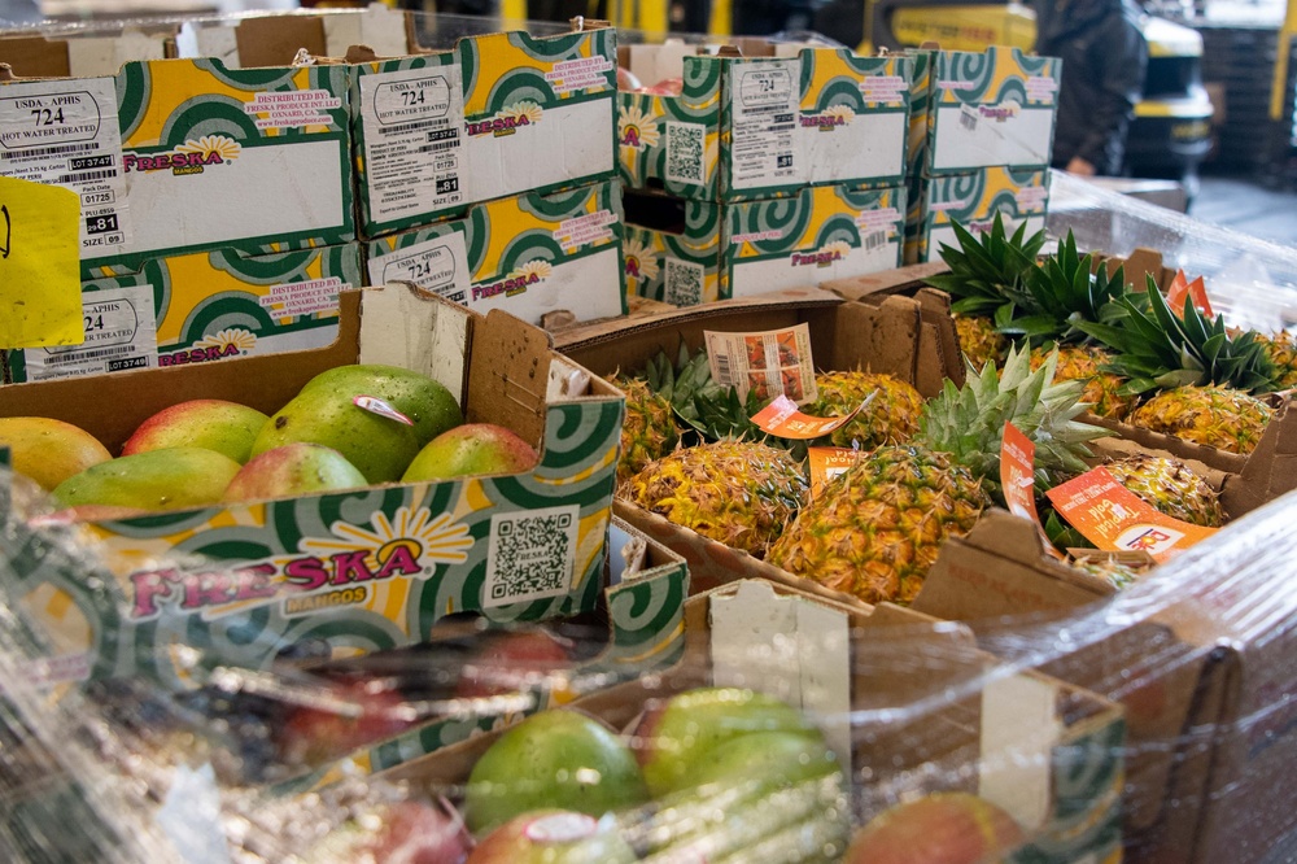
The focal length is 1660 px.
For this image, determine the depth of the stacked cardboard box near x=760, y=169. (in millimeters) 1673
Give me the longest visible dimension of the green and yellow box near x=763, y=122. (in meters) 0.297
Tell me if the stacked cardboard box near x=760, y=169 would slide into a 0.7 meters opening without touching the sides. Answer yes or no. yes
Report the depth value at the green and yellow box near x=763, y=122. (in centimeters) 165.7
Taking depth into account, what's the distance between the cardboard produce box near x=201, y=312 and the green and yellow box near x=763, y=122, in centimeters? 61.8
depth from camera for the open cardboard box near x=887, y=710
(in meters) 0.919
